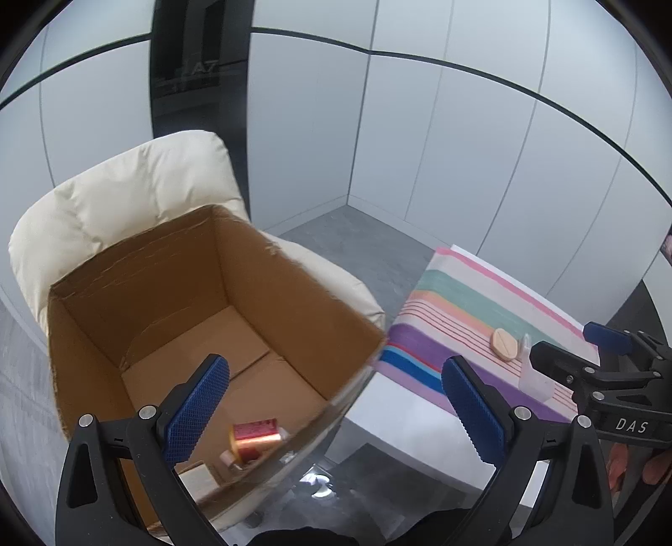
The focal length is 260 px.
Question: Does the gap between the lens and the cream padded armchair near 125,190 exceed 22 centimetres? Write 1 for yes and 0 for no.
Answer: 1

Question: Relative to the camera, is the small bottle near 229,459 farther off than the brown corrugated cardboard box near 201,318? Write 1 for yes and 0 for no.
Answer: 0

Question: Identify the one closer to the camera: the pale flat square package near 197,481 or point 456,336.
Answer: the pale flat square package near 197,481

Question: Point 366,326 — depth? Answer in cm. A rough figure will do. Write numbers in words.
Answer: twenty-two centimetres

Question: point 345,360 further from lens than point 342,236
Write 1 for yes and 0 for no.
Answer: 0

